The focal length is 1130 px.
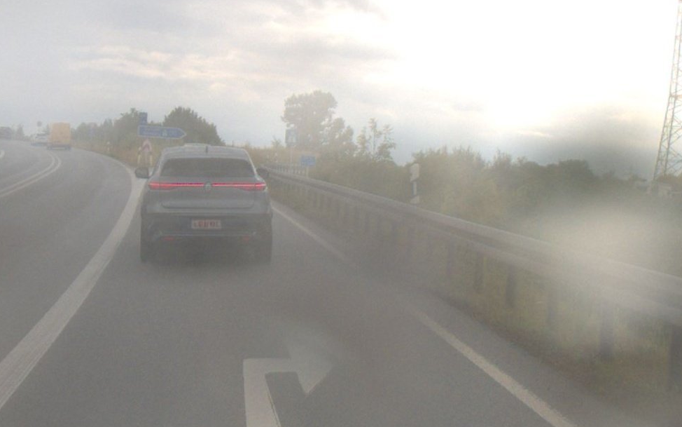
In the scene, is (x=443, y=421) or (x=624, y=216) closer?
(x=443, y=421)

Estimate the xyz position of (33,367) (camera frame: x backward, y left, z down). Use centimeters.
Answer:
(-772, 212, 102)

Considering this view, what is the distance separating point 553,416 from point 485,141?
393 inches

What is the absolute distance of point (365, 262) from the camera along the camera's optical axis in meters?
15.2

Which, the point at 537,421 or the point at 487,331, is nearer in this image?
the point at 537,421

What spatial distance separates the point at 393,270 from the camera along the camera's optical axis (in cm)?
1416

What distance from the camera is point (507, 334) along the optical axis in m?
9.58

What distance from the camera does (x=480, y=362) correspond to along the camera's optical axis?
8343 millimetres

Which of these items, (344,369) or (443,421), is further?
(344,369)

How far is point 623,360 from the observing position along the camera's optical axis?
8.86 metres

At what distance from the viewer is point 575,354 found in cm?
898

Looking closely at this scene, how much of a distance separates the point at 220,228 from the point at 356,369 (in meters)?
6.18

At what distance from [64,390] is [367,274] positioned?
7234 mm

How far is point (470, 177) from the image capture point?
31400mm

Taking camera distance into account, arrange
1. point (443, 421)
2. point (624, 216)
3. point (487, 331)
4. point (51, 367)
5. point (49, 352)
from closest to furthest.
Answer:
1. point (443, 421)
2. point (51, 367)
3. point (49, 352)
4. point (487, 331)
5. point (624, 216)

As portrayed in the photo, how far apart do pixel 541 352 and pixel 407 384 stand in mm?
2038

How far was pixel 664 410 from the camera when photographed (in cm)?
677

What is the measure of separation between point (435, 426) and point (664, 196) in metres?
9.56

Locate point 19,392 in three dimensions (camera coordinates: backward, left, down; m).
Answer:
(-6.94, 1.99, 1.06)

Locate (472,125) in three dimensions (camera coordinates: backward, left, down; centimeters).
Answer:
(-1649, -189, -121)

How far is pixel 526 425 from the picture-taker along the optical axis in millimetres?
6434

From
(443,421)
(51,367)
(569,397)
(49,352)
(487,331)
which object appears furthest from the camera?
(487,331)

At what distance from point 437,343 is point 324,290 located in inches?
122
